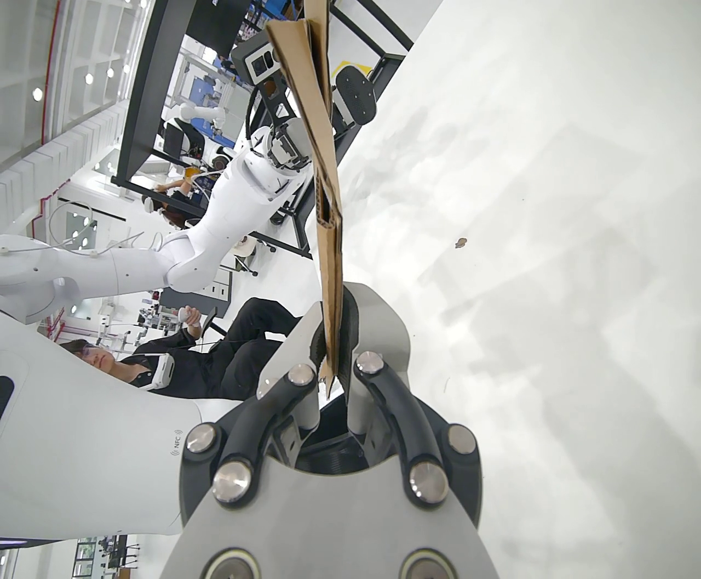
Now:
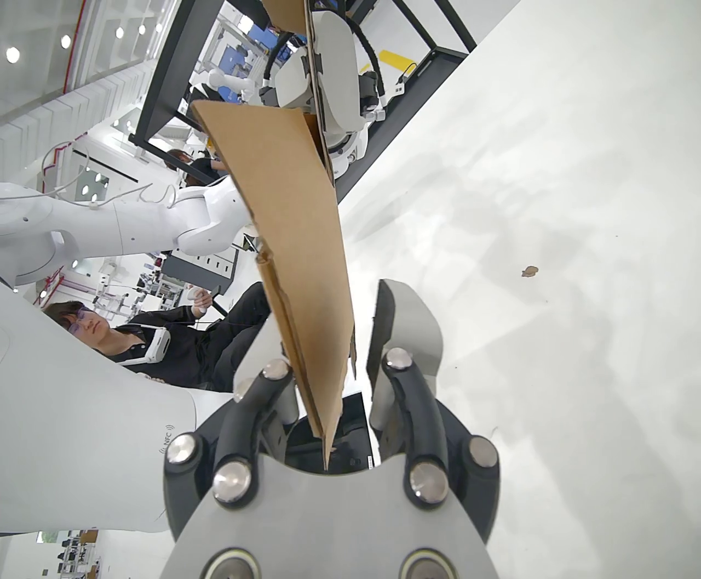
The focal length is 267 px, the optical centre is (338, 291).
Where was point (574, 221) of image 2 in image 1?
[491, 194]
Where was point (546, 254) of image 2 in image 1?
[474, 225]
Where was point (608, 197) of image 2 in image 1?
[515, 168]
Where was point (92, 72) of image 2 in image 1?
[67, 120]
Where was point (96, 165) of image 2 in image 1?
[82, 210]
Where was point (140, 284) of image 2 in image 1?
[140, 320]
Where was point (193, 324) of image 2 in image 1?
[194, 347]
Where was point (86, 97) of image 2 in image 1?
[65, 145]
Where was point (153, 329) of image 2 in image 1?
[157, 356]
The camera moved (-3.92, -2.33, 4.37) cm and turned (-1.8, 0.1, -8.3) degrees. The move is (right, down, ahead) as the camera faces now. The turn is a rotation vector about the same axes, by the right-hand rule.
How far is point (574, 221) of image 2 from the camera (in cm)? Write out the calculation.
Match in image 1: (491, 194)
Lens distortion: too large to triangulate
Estimated depth ≈ 23.0 cm
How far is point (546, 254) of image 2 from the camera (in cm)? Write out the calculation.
Match in image 1: (474, 225)
Lens distortion: too large to triangulate
Estimated depth ≈ 24.1 cm
